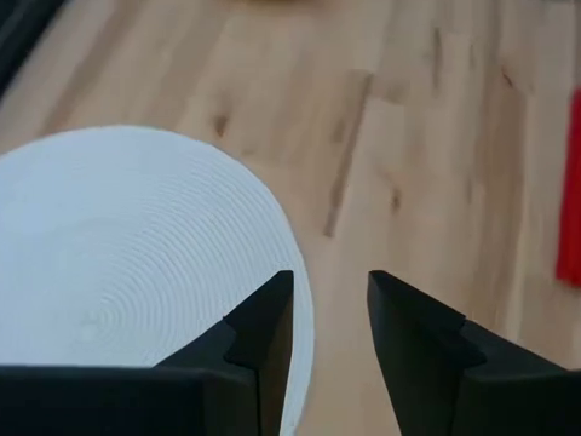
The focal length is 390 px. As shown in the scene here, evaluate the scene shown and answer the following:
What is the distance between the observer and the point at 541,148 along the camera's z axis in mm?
400

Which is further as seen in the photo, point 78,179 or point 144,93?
point 144,93

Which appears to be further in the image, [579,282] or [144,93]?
[144,93]

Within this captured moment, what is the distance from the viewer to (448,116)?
1.339ft

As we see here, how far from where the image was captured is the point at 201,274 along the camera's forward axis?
0.340 m

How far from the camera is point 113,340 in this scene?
0.319 m

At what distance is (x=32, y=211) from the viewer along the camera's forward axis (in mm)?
356

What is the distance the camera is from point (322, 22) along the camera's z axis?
450 millimetres

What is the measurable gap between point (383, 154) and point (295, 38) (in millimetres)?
170

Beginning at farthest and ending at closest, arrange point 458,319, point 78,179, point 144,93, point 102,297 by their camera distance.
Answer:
point 144,93 → point 78,179 → point 102,297 → point 458,319

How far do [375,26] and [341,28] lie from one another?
40 millimetres

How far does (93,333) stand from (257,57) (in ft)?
1.034

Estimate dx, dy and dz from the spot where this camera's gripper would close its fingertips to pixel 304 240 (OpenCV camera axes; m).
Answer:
(0.001, 0.000, 0.245)

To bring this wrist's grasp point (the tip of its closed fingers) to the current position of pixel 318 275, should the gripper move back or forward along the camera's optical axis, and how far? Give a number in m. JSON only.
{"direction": "forward", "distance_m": 0.234}

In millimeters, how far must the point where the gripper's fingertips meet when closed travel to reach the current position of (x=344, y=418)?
241

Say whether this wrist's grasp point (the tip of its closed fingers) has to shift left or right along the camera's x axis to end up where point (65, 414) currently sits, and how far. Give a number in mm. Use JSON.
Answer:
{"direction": "left", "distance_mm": 32}

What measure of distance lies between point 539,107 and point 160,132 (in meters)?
0.401

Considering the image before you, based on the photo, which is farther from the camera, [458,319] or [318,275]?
[318,275]

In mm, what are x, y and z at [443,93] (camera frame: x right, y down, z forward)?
(165, -133, 419)

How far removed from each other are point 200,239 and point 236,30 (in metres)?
0.246

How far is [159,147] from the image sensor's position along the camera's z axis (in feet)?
1.256

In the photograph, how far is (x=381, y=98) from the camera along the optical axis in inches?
16.27

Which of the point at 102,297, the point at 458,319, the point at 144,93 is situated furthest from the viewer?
the point at 144,93

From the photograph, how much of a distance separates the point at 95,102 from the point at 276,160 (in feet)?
0.644

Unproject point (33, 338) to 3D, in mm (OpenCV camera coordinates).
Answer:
(-209, 98, 317)

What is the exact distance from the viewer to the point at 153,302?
1.085 feet

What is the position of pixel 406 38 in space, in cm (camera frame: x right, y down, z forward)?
(13.2, -20.5, 44.6)
